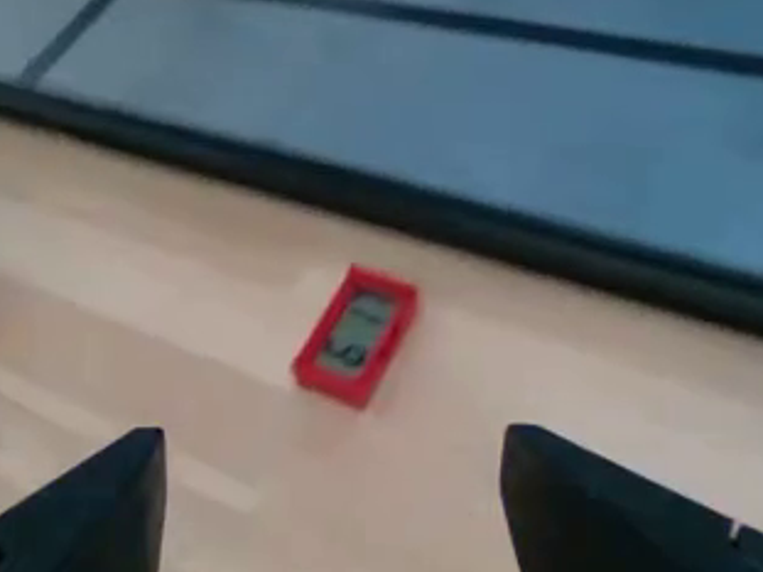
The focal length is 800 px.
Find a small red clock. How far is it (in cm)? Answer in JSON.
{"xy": [347, 354], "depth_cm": 35.2}
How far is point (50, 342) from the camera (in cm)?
40.3
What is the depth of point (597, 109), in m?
1.57
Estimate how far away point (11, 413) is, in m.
0.38
